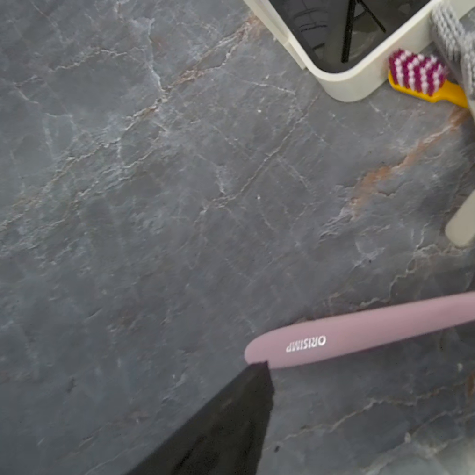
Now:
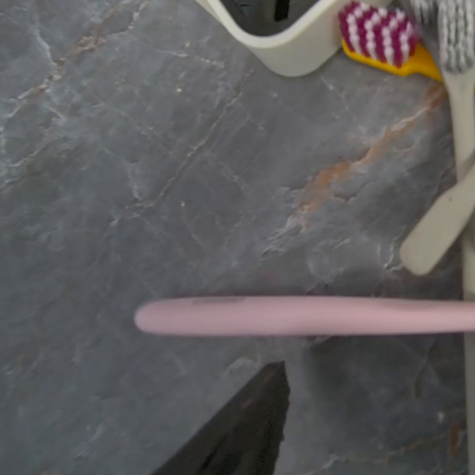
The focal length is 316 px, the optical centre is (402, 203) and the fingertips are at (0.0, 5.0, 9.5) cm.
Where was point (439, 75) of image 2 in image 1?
[465, 102]
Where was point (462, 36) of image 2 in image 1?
out of view
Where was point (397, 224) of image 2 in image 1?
[427, 213]
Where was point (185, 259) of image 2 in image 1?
[259, 240]
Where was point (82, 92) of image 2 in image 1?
[183, 111]
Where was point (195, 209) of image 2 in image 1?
[268, 201]
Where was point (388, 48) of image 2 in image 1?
[424, 83]
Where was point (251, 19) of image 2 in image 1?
[323, 61]
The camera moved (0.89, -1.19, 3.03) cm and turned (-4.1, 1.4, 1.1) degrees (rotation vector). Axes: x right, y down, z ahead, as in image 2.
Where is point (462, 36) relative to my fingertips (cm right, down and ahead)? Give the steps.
In image 1: out of view, so can't triangulate
Estimated depth ~ 8.0 cm
Right of the camera ~ 1.5 cm
Down from the camera ~ -4.0 cm
Offset = (right, down, depth) - fingertips = (1.5, -4.0, 8.0) - (0.0, 5.0, 9.5) = (1.5, -9.0, -1.5) cm
Between the fingers? no
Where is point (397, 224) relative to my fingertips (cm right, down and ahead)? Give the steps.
In image 1: (427, 213)
Lens distortion: small
Without the rotation = (427, 213) rotated by (4.1, -1.4, -1.1) degrees = (419, 190)
Shift in y = 190 - 224 = -34 px
Pixels from centre = 190 - 203 = -13 px
Depth = (focal length * move down - pixels from centre * move ahead) / shift = (316 * (-1.19) - (-13) * 3.03) / (-34) = (-376.04 - (-39.39)) / (-34) = -336.65 / (-34) = 9.9 cm
Right of the camera = (x - centre x) * depth / focal length = (397 - 402) * 9.9 / 316 = -0.2 cm
Down from the camera = (y - centre y) * depth / focal length = (224 - 203) * 9.9 / 316 = 0.7 cm
Offset = (right, down, depth) - fingertips = (-0.2, 0.7, 9.9) - (0.0, 5.0, 9.5) = (-0.2, -4.3, 0.4) cm
Between the fingers? no
